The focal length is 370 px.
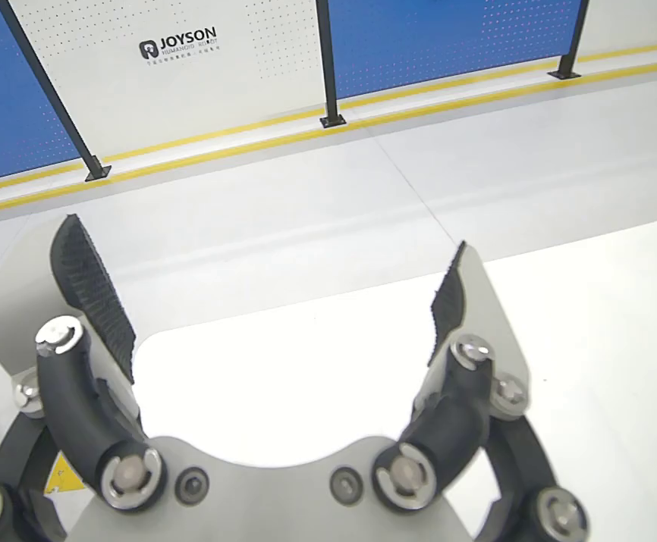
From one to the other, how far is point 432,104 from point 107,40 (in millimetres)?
1753

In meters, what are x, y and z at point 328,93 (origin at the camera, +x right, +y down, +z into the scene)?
(0.004, -0.998, 1.964)

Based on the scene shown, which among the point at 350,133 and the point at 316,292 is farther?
the point at 350,133

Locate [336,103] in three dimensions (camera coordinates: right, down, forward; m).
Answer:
(0.051, -0.956, 2.004)

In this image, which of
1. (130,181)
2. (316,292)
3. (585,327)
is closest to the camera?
(585,327)

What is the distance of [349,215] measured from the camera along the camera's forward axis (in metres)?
1.51

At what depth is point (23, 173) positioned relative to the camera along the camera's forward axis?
6.431 ft

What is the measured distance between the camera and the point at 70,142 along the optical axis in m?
1.85

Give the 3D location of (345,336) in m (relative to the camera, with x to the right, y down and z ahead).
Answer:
(0.019, 0.074, 0.433)

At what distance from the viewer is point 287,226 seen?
1.51 m

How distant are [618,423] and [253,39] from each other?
78.07 inches

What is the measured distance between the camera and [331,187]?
1643 mm

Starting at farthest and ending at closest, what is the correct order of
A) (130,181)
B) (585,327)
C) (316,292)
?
(130,181), (316,292), (585,327)

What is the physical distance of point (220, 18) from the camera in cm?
158.9

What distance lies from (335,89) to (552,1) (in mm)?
1260

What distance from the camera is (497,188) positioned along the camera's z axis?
1.54 meters

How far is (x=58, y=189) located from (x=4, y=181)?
19.05 inches

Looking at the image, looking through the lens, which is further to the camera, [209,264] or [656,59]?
[656,59]

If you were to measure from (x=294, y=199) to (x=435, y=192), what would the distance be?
0.60 meters

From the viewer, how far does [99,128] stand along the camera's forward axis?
1.84 meters

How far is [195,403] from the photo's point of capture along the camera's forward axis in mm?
390

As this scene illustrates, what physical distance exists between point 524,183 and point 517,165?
0.397 feet
